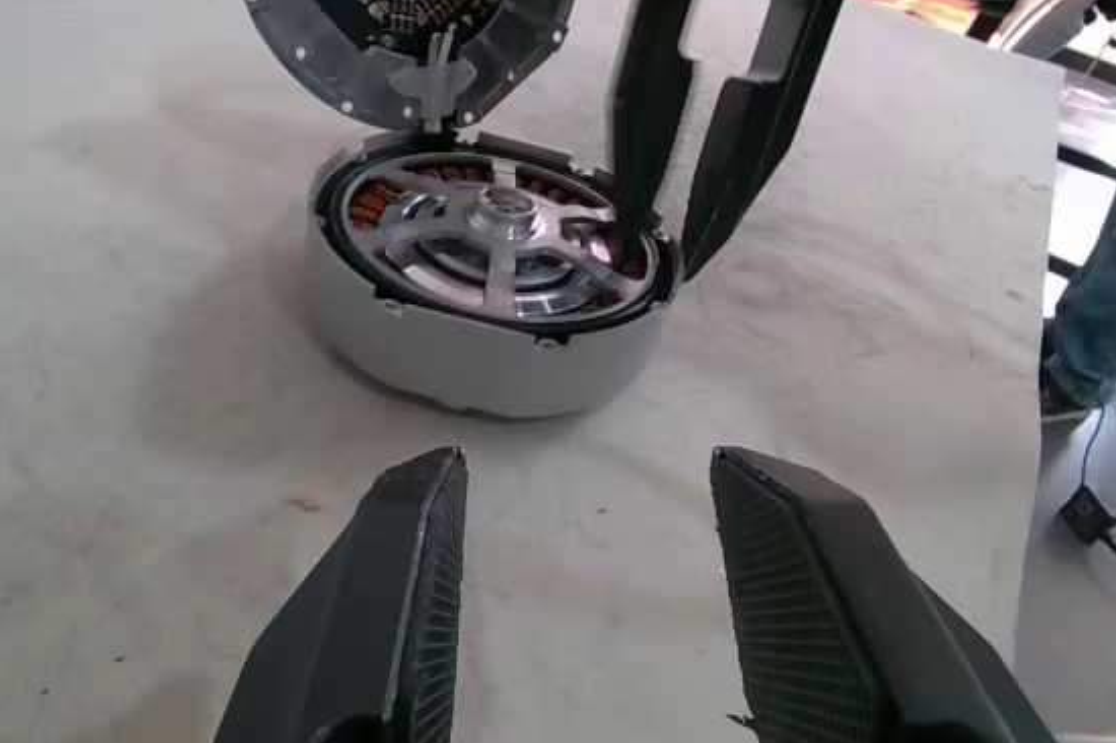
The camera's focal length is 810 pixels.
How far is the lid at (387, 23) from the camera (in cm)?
19.9
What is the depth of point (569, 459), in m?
0.20
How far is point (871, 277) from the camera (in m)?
0.30
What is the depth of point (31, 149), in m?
0.25
